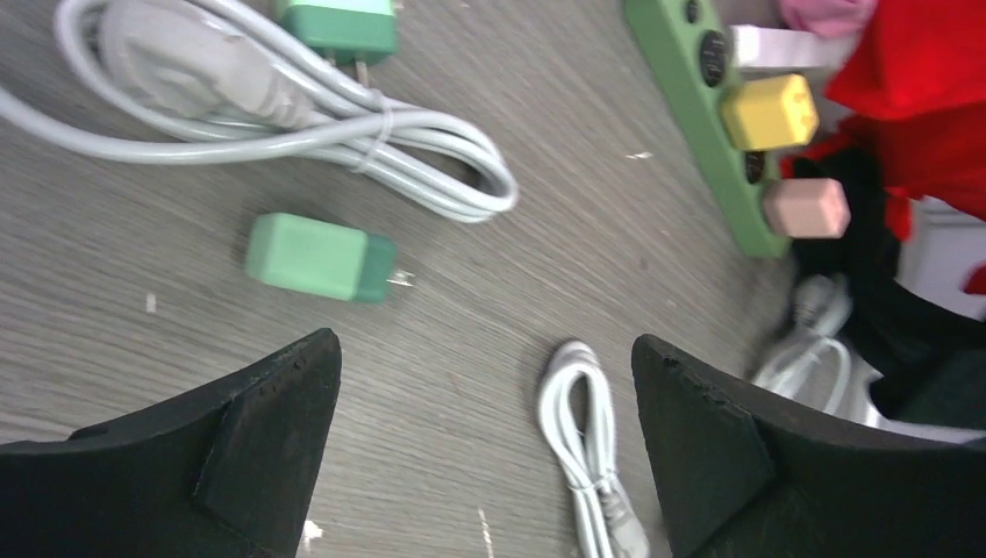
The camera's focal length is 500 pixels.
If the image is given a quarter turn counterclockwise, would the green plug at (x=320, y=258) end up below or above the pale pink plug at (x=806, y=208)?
Below.
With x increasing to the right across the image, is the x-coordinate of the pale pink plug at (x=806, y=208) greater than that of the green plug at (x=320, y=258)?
Yes.
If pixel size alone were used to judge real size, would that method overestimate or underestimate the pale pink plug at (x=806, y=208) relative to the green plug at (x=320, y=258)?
Underestimate.
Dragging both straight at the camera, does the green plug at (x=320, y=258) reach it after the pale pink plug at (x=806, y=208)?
No.
